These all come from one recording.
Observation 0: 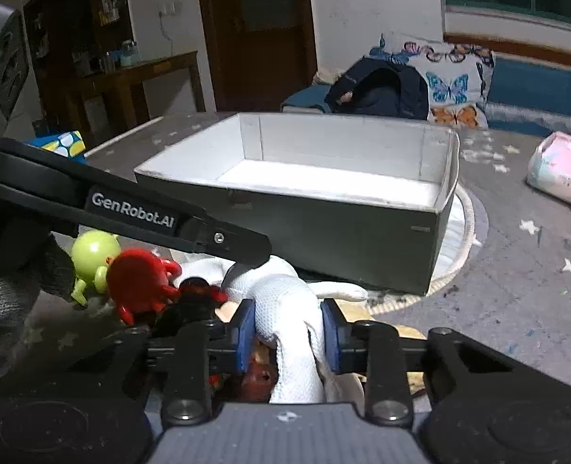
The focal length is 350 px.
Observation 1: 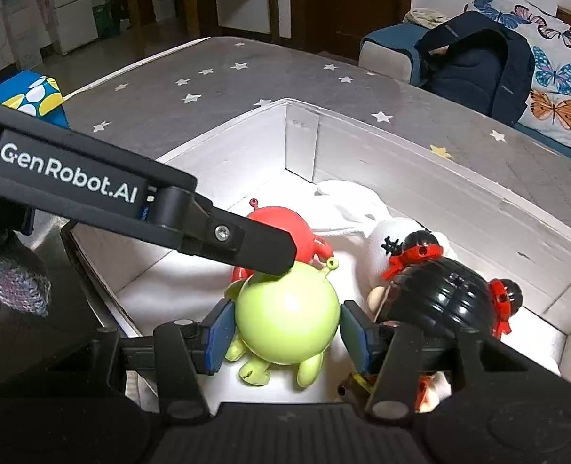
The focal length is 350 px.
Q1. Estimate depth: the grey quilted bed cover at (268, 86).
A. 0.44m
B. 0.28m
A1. A

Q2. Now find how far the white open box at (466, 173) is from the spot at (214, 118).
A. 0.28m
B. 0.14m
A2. A

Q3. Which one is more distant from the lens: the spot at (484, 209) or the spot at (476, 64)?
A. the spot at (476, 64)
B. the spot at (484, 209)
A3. A

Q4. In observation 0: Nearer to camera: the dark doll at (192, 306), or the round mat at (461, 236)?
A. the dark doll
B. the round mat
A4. A

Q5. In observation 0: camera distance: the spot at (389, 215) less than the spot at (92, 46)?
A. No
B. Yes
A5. B

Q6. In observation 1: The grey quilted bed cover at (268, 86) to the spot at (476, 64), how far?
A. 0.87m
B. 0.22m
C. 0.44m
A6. A

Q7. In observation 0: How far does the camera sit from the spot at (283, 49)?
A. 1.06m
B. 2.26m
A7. B

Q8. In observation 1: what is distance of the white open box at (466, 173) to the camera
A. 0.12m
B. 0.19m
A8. B

